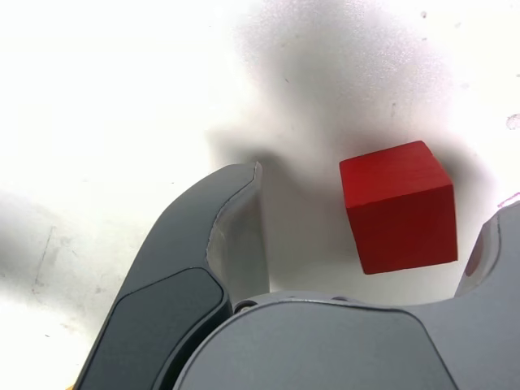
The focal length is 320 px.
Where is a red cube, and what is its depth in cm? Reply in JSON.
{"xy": [398, 188], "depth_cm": 12.5}
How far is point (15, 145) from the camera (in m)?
0.18
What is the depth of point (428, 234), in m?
0.13
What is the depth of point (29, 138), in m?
0.18
